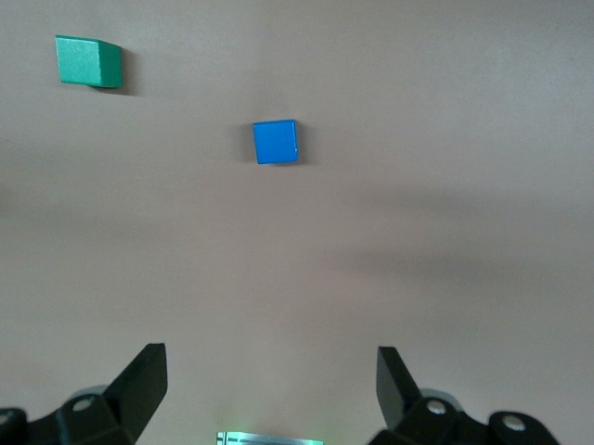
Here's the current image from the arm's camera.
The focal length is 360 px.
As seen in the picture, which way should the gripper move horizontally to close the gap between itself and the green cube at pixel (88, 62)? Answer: left
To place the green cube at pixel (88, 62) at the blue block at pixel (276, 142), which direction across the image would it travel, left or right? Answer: right
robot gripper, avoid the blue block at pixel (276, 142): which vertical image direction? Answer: down
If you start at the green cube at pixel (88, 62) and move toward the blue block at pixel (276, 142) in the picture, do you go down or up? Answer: down
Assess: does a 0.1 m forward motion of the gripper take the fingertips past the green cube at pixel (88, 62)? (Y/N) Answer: N
